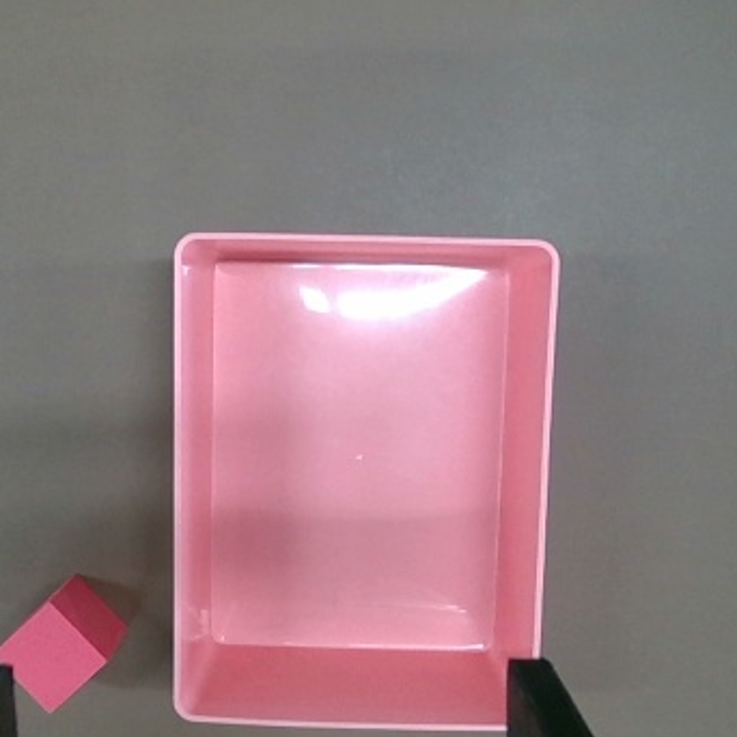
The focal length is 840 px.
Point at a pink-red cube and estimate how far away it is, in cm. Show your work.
Pixel: (70, 636)
Edge pixels: (34, 614), (93, 673)
Apparent size = √((93 − 34)² + (673 − 614)²) = 83 px
Actual size ≈ 6.0 cm
Distance from the camera = focal length × actual size ÷ apparent size = 840 × 6.0 ÷ 83 = 60.7 cm
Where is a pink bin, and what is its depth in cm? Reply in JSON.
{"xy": [363, 378], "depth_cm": 62.5}
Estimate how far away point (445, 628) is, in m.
0.64
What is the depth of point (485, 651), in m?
0.64
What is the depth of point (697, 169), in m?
0.60
